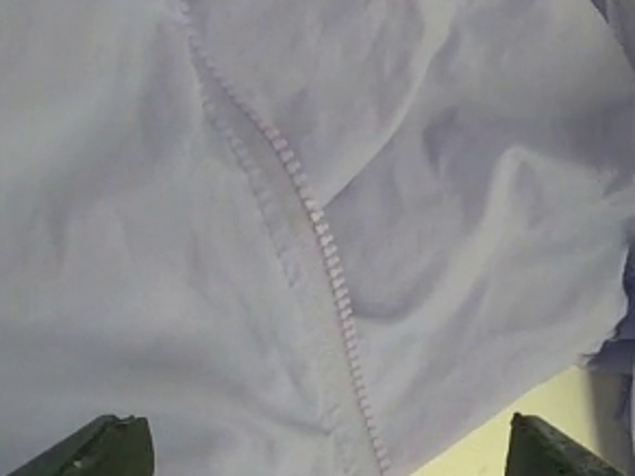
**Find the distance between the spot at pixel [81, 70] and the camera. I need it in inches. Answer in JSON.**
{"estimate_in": 7.9}

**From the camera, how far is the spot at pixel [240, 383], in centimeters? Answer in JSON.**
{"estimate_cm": 22.2}

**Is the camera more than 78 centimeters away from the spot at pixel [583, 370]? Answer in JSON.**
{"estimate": false}

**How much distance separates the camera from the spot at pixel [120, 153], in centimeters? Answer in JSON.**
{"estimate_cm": 20.4}

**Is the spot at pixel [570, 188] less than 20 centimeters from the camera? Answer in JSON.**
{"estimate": false}

